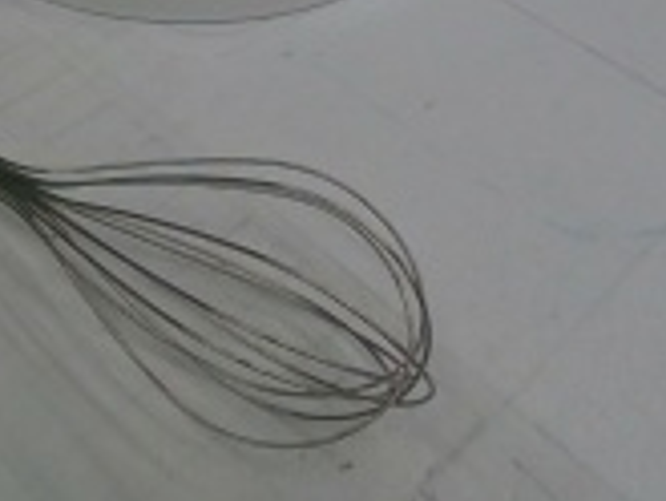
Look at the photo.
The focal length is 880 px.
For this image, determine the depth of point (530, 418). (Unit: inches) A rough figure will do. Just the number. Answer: 8
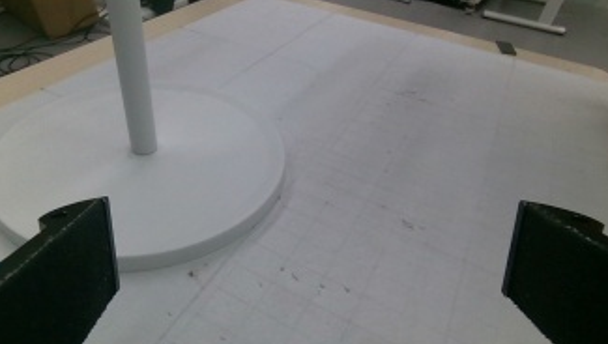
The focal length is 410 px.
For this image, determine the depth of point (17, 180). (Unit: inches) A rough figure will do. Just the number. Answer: 10
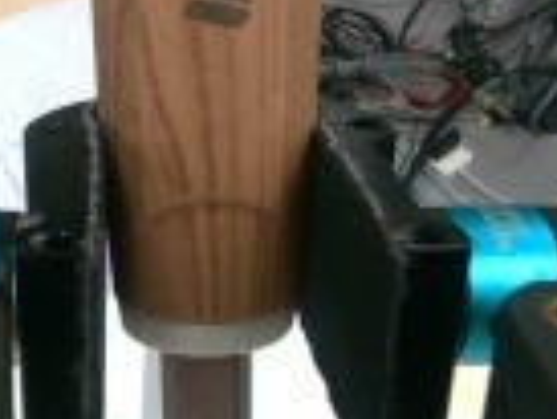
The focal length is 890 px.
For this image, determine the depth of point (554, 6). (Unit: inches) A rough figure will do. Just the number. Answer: 66
